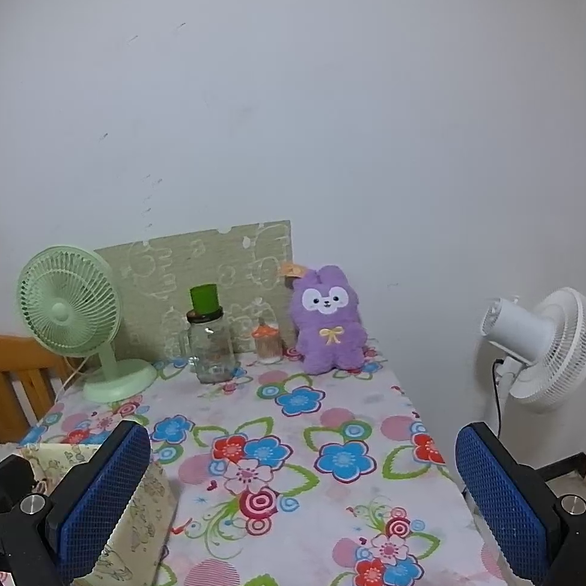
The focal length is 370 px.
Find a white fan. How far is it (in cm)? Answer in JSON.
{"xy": [550, 345], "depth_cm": 66.0}
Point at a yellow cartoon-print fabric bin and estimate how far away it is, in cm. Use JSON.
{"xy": [125, 570], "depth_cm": 24.6}
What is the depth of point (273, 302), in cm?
82.2
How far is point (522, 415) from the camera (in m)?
0.99
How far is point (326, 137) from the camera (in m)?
0.71
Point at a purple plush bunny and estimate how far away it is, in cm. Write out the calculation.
Location: (333, 337)
Edge pixels: (297, 325), (358, 314)
Span in pixels = sqrt((358 - 297)**2 + (325 - 314)**2) = 62 px
Actual span ~ 12.4 cm
Distance from the camera = focal length * actual span / span in pixels = 370 * 12.4 / 62 = 74.0 cm
